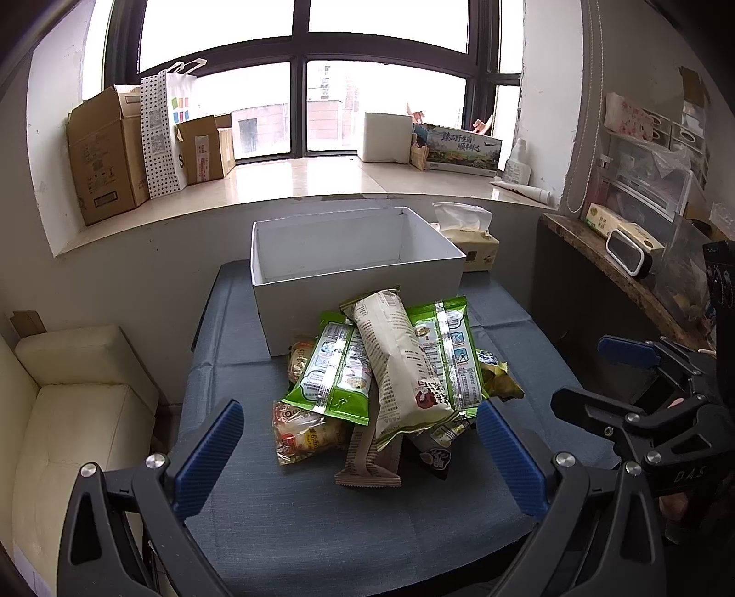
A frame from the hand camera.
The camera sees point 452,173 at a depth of 32 inches.
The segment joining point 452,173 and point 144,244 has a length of 36 inches.
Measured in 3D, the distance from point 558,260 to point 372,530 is 38 inches.
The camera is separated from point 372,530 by 8 inches.
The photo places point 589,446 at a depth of 10 inches.
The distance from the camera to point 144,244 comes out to 19 inches.
